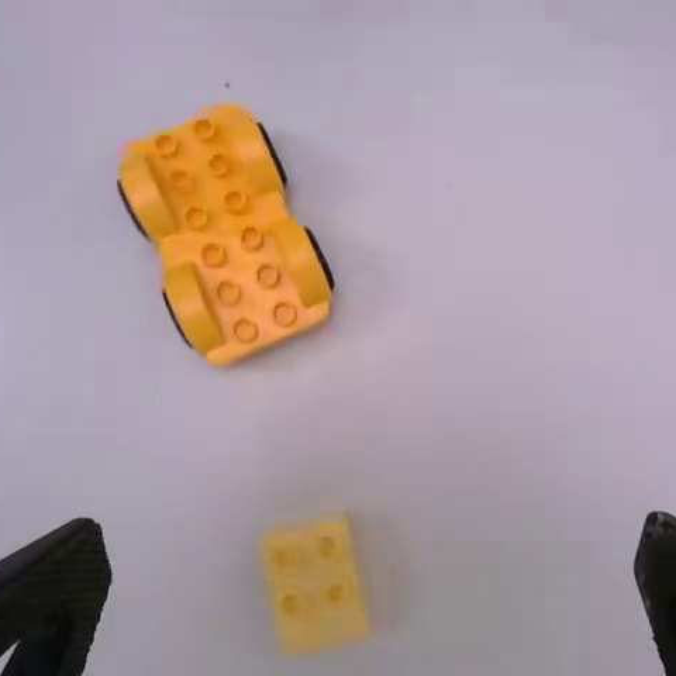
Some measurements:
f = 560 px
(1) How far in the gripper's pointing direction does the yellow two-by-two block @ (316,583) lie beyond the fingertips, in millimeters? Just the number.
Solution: 68
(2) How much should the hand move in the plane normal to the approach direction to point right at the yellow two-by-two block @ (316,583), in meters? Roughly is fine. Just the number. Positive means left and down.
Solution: [+0.02, +0.09]
